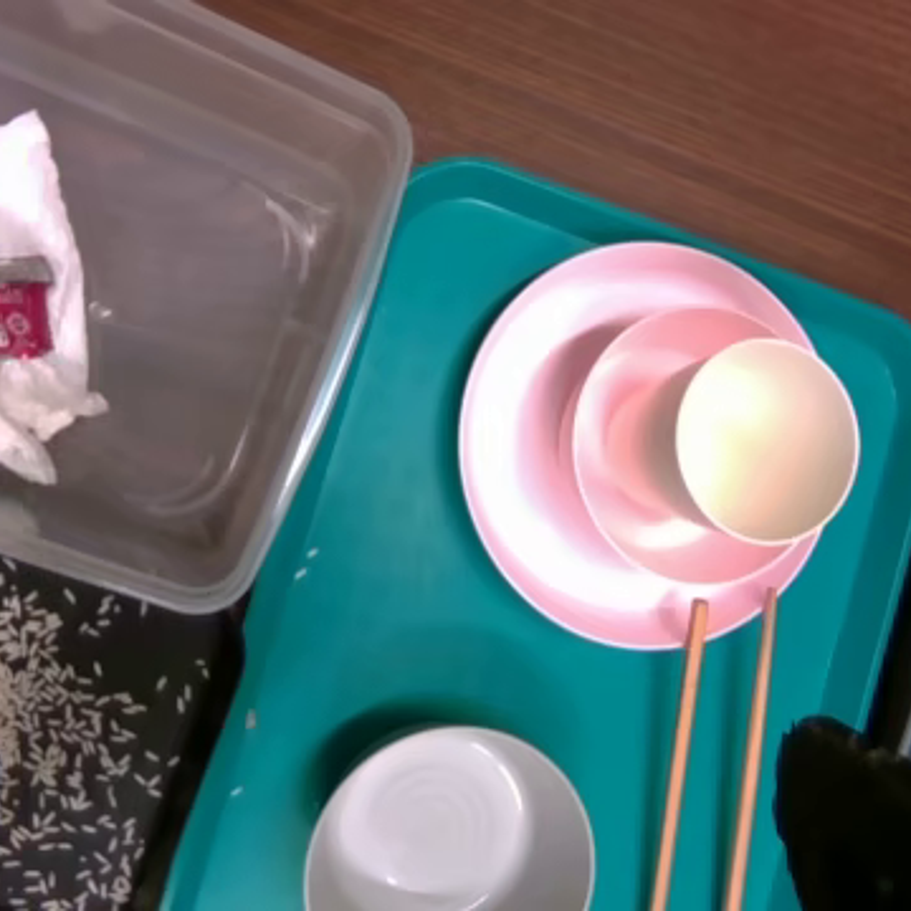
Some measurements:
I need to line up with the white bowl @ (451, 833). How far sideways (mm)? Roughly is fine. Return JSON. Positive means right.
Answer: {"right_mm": 28}
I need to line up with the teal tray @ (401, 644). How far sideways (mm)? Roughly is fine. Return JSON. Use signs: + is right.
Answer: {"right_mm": 5}
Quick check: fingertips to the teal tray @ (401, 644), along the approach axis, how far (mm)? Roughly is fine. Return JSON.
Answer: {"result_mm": 229}
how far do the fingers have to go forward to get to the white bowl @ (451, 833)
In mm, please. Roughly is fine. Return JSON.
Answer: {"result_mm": 190}
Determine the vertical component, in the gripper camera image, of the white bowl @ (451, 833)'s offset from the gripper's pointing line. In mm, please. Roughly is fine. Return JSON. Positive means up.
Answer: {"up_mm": -246}
